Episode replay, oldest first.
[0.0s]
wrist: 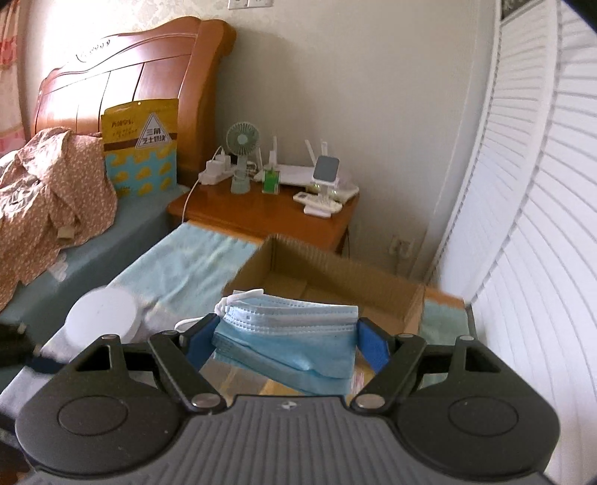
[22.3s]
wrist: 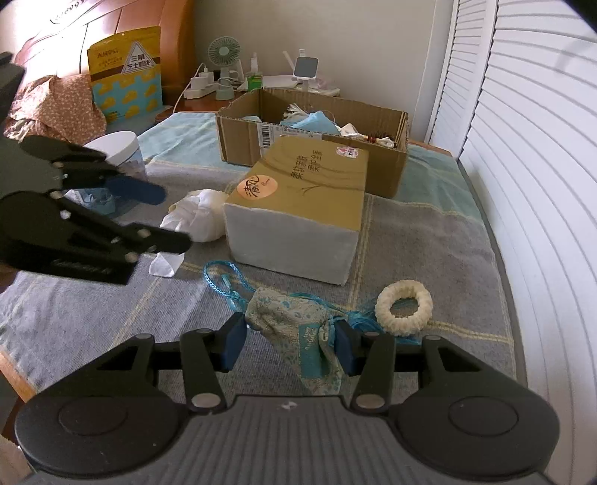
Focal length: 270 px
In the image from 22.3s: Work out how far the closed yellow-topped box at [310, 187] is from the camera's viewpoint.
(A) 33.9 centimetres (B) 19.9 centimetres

(B) 19.9 centimetres

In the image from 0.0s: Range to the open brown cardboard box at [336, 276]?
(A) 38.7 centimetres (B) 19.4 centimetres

(A) 38.7 centimetres

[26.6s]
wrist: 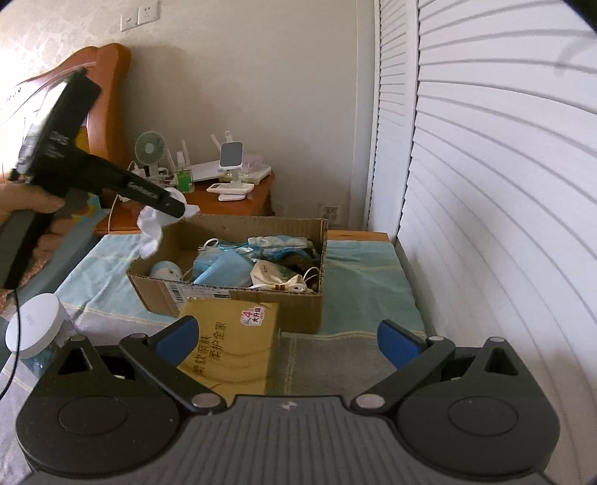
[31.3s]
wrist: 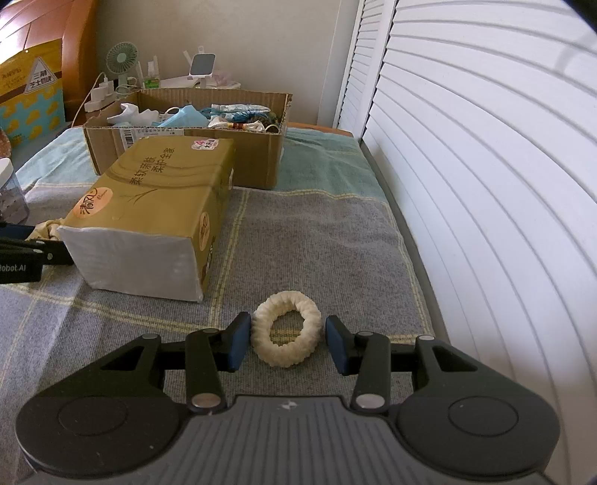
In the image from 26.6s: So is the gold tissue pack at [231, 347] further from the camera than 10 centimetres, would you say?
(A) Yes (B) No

(A) Yes

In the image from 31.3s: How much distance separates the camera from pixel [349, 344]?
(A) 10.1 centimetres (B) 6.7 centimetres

(A) 10.1 centimetres

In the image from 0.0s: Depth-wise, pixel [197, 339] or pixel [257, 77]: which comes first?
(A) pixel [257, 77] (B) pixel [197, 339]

(B) pixel [197, 339]

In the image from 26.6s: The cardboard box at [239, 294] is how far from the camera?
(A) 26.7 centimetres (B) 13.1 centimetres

(A) 26.7 centimetres

